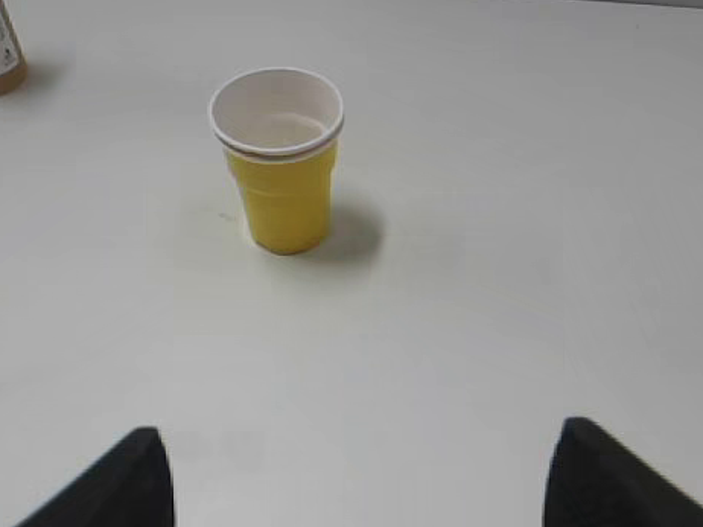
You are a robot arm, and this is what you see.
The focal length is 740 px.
1. fingertips to the cup @ <274, 118>, forward component along the tool axis only?
(A) 18 centimetres (B) 5 centimetres (C) 9 centimetres (D) 33 centimetres
D
2. To aim at the cup @ <274, 118>, where should the TCP go, across and up or down?
(A) 4 centimetres left and 1 centimetre up (B) 4 centimetres right and 1 centimetre up
A
